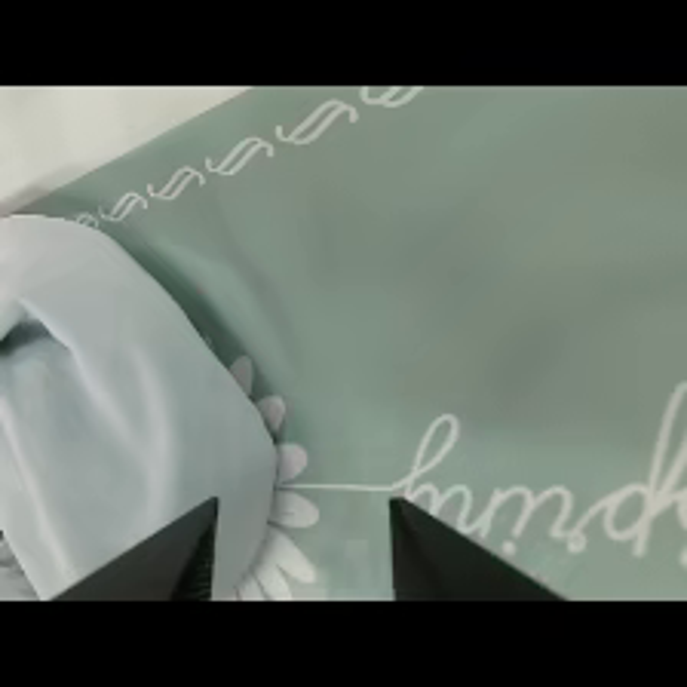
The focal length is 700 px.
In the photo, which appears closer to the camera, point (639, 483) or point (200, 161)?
point (639, 483)

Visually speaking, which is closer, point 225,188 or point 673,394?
point 673,394

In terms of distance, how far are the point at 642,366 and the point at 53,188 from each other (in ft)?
0.855

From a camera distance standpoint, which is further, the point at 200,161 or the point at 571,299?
the point at 200,161

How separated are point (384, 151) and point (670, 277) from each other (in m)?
0.086

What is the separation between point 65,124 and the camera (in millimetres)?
305

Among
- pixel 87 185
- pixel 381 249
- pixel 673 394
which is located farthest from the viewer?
pixel 87 185

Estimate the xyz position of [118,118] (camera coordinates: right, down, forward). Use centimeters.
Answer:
(-7.2, -10.6, 28.2)

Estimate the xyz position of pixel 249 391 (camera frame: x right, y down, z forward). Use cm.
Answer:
(-1.8, 0.4, 26.6)

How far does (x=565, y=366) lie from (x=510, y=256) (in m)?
0.033

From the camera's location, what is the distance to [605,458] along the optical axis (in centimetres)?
18.3

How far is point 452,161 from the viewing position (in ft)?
0.634

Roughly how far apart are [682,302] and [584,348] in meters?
0.025

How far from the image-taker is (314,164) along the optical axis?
0.735 feet

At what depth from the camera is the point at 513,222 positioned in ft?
0.609

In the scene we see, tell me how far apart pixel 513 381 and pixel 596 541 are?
0.157ft

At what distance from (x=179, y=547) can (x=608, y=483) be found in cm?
11.1

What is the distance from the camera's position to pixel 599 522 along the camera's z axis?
0.187 m

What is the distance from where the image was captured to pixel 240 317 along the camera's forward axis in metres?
0.261

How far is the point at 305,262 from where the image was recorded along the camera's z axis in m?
0.236

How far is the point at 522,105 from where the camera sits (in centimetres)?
17.8

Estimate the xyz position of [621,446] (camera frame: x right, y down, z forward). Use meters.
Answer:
(0.082, 0.016, 0.179)

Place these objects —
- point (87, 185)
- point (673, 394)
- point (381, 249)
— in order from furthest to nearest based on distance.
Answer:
point (87, 185) > point (381, 249) > point (673, 394)
